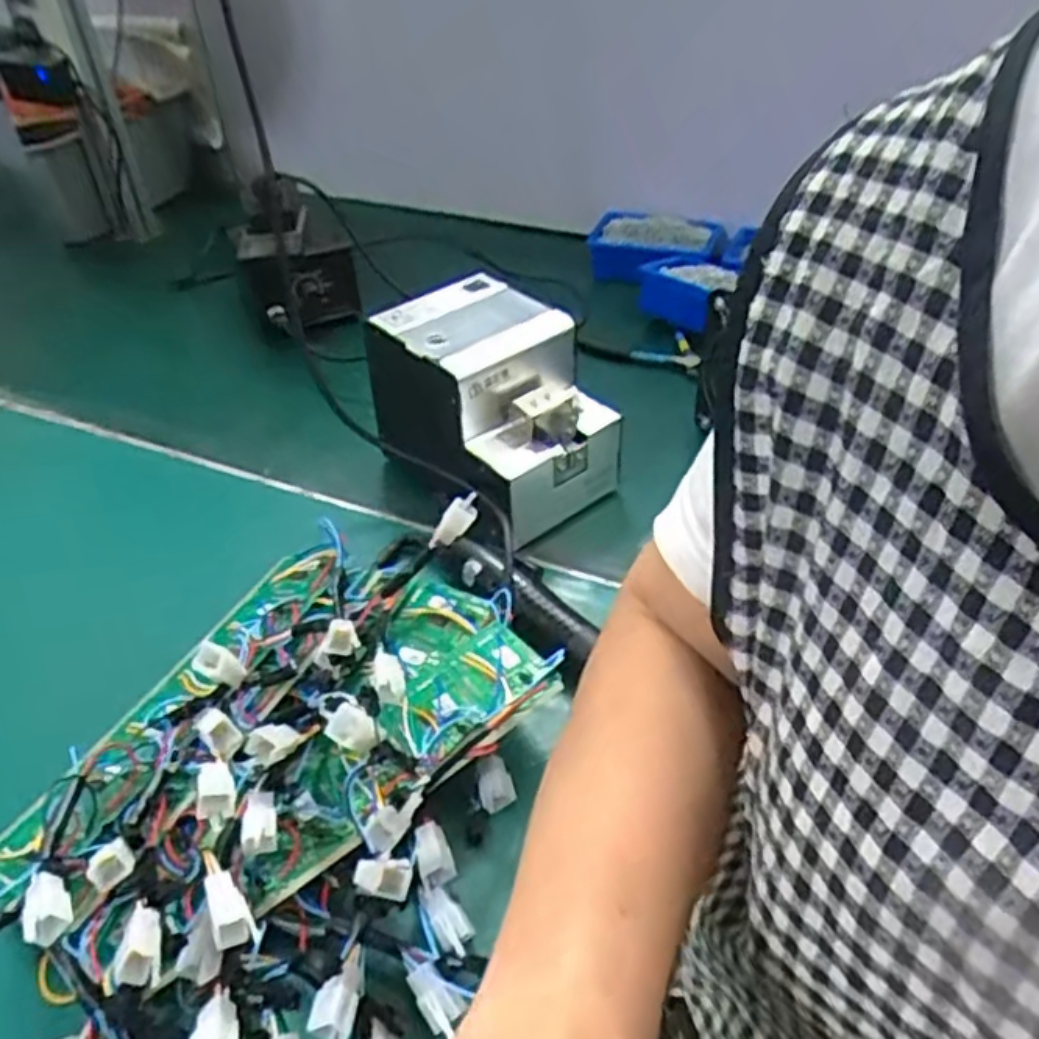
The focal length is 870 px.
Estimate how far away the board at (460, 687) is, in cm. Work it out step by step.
Endpoints: (495, 605), (394, 746)
Real size ≈ 11.4 cm
Size in the image = sqrt((495 - 394)^2 + (746 - 605)^2) = 173 px
Distance from the camera = focal length * real size / size in the image = 870 * 11.4 / 173 = 57.3 cm
